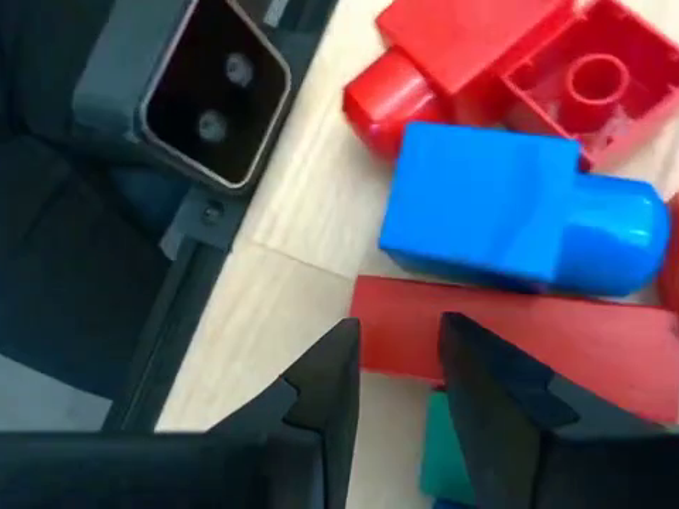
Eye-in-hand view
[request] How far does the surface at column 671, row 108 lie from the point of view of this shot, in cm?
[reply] About 9.5 cm.
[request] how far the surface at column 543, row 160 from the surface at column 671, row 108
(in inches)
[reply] About 1.3 in.
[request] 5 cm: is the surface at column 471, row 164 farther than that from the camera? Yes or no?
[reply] Yes.
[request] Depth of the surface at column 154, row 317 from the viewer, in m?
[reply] About 0.151 m.
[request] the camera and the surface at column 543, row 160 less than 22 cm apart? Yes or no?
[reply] Yes.
